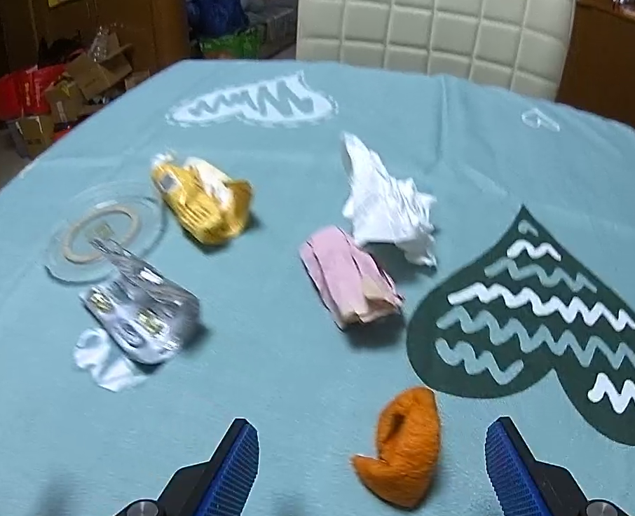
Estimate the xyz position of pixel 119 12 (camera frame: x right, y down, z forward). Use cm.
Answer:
(-105.9, -131.4, 182.8)

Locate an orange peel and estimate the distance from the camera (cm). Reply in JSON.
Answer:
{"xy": [404, 446], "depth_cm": 12.4}

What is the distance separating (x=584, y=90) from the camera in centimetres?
148.6

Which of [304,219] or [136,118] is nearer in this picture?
[304,219]

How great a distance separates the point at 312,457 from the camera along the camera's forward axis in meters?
0.148

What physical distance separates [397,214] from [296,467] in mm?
126

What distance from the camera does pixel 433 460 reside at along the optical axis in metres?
0.123

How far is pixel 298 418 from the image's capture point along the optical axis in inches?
6.33

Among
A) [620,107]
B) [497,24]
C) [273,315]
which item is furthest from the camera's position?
[620,107]

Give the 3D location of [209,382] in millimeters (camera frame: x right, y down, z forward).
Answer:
(-47, 51, 174)

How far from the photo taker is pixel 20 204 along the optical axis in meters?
0.301

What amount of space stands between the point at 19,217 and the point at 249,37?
2483mm

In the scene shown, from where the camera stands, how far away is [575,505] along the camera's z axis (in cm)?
6.4

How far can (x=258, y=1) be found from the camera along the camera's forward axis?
276.0cm

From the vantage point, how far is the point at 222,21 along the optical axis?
234.4cm

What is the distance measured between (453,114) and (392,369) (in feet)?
0.971

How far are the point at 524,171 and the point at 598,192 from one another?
66mm

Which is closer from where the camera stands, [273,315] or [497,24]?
[273,315]
